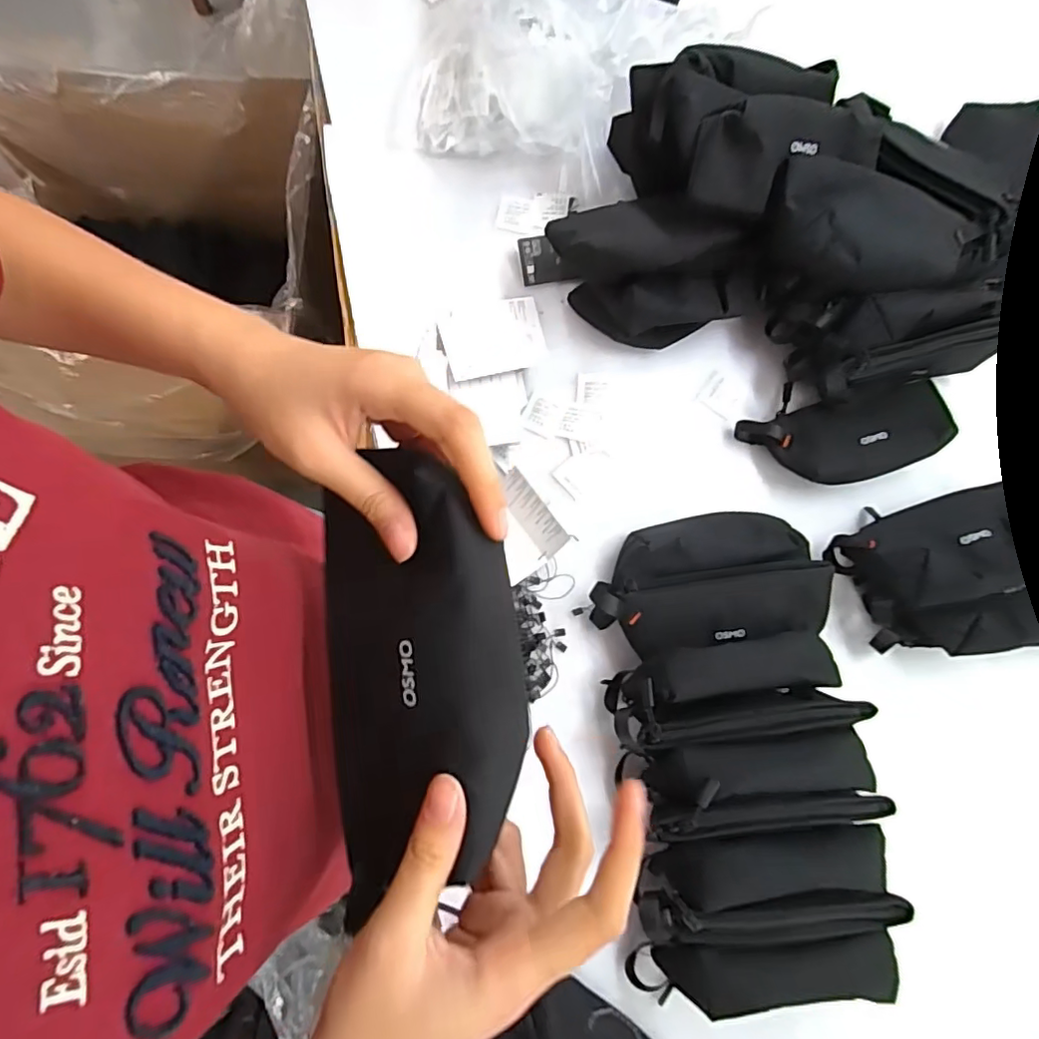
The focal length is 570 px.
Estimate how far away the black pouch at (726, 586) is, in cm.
54.4
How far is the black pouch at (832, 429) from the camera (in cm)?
58.5
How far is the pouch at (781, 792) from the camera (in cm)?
49.7
